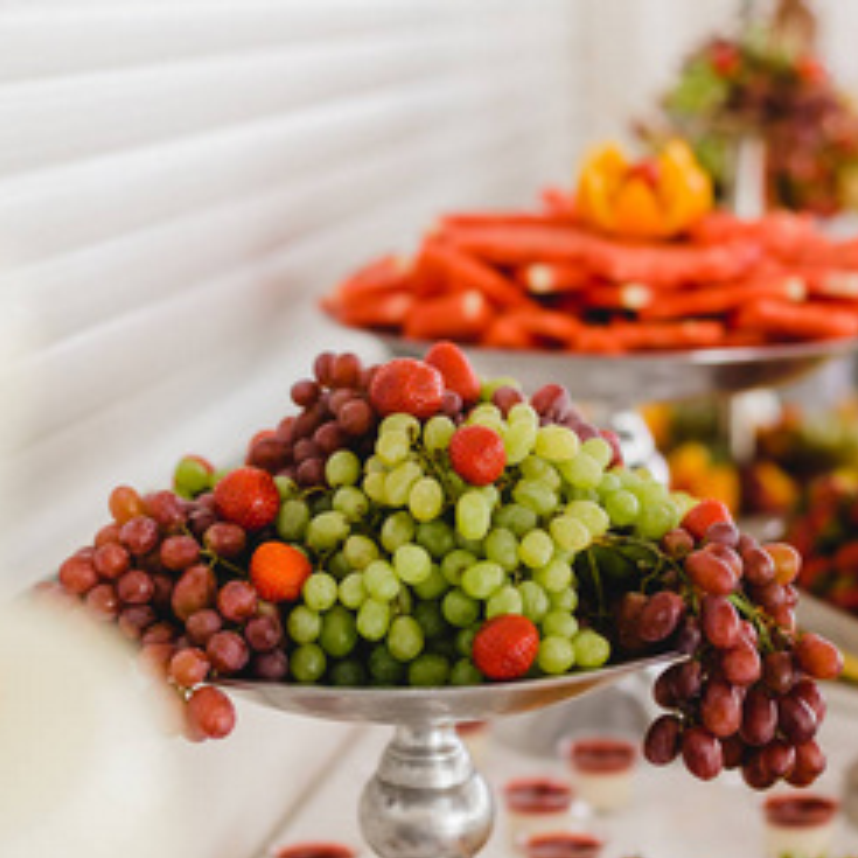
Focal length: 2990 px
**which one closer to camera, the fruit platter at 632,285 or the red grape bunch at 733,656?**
The red grape bunch

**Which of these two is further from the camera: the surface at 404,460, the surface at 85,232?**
The surface at 85,232

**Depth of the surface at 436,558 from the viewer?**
1.49 m

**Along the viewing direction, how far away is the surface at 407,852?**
1.57 m

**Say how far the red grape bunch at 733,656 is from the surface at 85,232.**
0.57 m

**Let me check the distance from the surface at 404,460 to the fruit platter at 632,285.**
0.62 m

